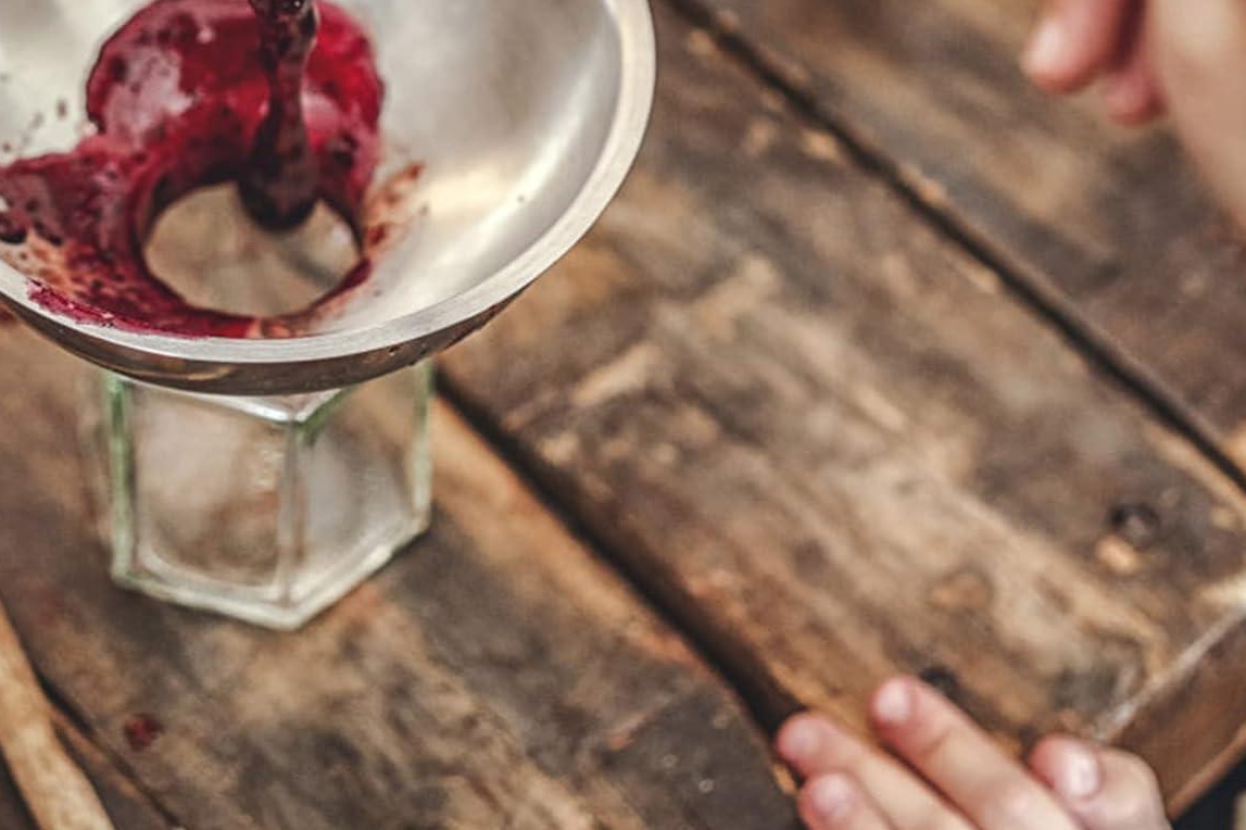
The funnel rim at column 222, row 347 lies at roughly 0.590m from the camera.
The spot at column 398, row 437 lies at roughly 0.699m from the camera.
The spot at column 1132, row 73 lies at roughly 0.600m from the camera.
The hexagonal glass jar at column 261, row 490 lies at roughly 0.694m from the camera.
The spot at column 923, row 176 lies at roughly 0.754m from the camera.
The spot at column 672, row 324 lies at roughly 0.730m from the camera.
